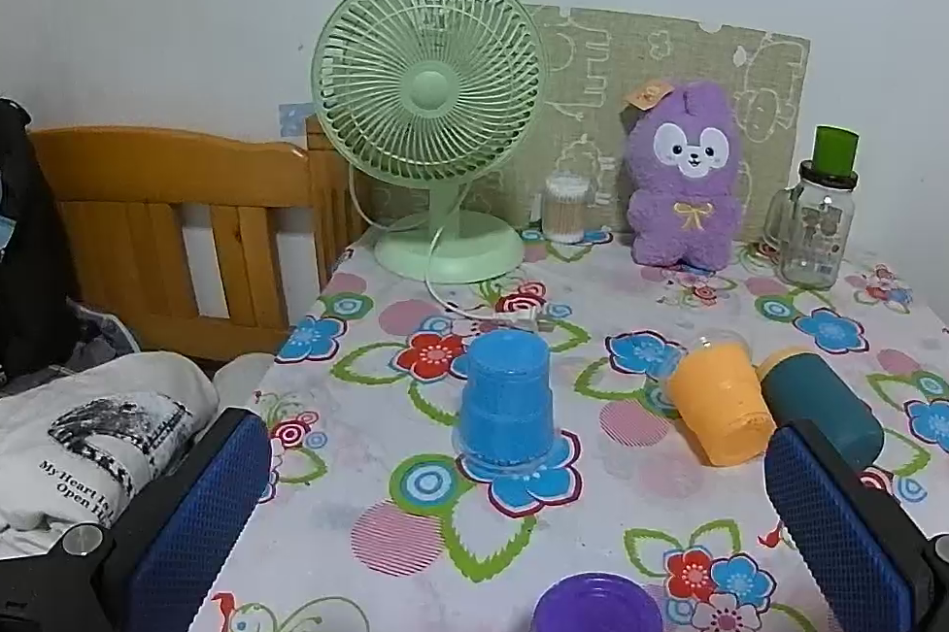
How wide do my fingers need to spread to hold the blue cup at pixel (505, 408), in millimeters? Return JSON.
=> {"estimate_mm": 57}
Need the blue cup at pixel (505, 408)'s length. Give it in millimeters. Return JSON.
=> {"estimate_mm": 95}
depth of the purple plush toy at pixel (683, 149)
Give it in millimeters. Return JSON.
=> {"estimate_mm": 663}
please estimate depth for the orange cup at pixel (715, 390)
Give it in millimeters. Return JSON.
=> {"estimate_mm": 388}
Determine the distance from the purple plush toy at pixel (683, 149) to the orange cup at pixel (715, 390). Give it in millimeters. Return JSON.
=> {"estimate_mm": 350}
